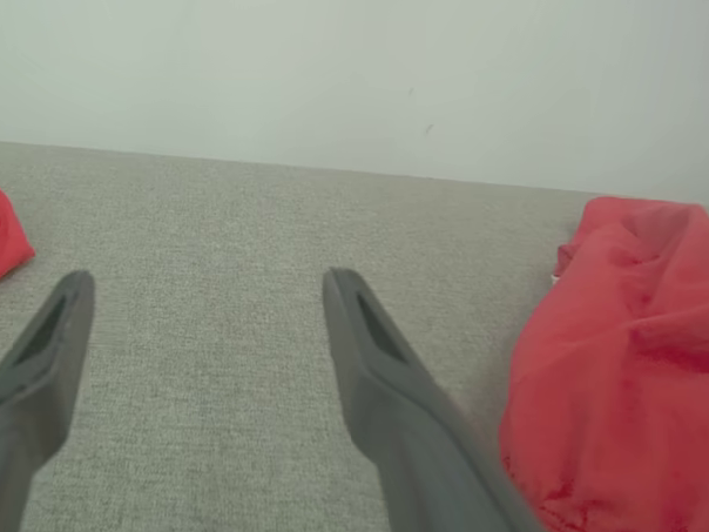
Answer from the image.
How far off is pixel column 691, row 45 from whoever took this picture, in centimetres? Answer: Around 71.0 centimetres
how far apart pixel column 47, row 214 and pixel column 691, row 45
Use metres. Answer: Around 0.695 metres
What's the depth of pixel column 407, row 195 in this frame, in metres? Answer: Around 0.460 metres
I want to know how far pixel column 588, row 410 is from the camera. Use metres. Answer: Around 0.213 metres
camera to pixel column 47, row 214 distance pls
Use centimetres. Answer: Around 32.9 centimetres
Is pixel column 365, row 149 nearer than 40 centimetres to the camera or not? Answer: No
